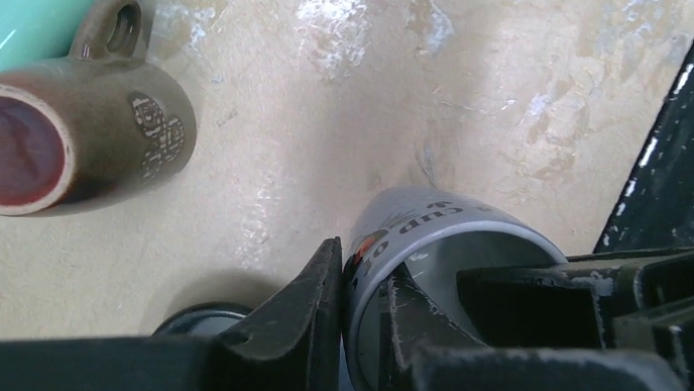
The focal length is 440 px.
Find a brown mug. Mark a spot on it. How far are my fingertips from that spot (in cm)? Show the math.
Where the fingertips would meet: pixel (363, 252), depth ≈ 14.8 cm
Brown mug: pixel (76, 124), depth ≈ 13.6 cm
Ahead = object depth - fingertip depth = 13.6 - 14.8 = -1.2 cm
Right of the fingertips ≈ -9.1 cm
Down from the fingertips ≈ -4.2 cm
Distance = √(ahead² + right² + down²) = √((-1.2)² + (-9.1)² + (-4.2)²) = 10.1 cm
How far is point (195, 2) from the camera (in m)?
0.207
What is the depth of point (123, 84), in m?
0.167
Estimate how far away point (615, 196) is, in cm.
26.0
